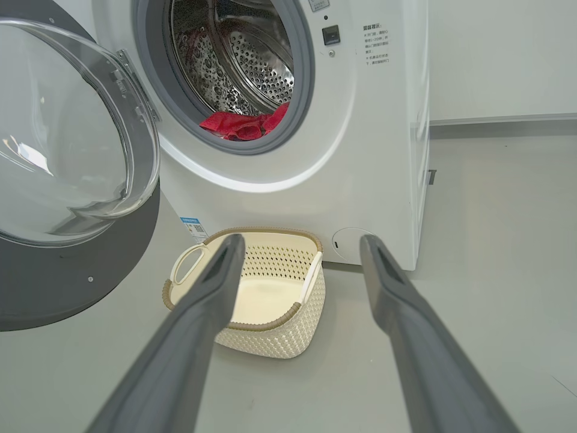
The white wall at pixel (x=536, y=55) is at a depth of 674 millimetres.
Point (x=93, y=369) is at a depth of 574 millimetres.
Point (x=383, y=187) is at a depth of 456 millimetres.
